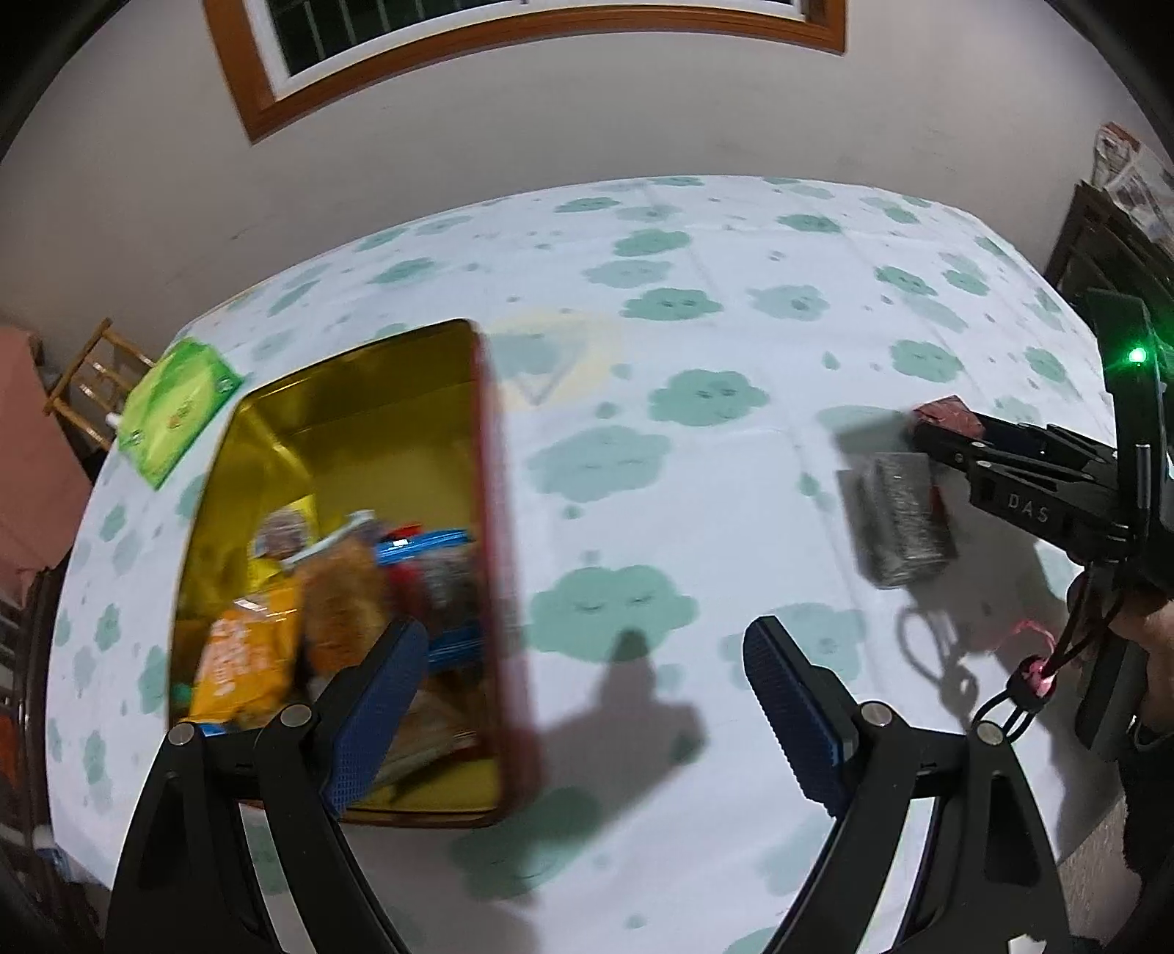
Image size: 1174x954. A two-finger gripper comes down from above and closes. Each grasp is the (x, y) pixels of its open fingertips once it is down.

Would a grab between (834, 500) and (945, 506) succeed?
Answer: Yes

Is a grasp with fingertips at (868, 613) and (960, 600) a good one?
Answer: No

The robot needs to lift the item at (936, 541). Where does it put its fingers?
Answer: [[845, 471], [944, 587]]

